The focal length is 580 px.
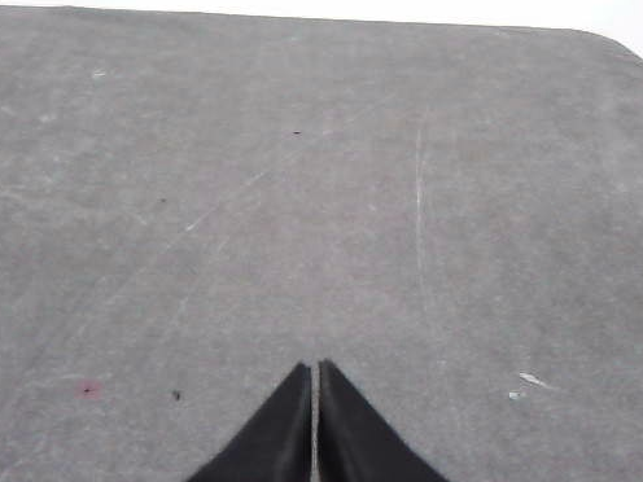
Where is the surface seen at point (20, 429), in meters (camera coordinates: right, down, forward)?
(-0.116, 0.073, 0.226)

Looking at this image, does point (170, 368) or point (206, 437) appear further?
point (170, 368)

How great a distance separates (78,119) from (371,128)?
0.220 metres

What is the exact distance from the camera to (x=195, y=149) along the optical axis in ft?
1.350

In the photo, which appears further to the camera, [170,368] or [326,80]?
[326,80]

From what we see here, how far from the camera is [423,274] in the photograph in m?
0.319

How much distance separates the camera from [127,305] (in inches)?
11.20

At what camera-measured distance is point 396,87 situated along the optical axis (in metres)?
0.527

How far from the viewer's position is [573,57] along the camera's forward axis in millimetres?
622

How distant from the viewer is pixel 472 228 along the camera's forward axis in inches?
14.03

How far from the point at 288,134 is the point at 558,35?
41.0cm

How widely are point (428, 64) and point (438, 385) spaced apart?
0.402 m

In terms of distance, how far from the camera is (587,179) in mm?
415

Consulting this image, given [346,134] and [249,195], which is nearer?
[249,195]

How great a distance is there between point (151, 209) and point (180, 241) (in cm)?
3.7

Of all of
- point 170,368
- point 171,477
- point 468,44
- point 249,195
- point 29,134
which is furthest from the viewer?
point 468,44

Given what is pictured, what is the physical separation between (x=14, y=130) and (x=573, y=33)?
0.604m

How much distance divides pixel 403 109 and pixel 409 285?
223 mm

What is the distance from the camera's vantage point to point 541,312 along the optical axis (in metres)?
0.301

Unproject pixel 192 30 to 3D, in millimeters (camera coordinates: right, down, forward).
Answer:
(-135, -220, 612)

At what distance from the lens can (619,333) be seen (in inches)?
11.52

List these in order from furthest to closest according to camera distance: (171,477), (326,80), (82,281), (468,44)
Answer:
(468,44) > (326,80) > (82,281) > (171,477)

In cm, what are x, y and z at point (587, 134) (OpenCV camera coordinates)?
(21.2, -8.5, 47.2)
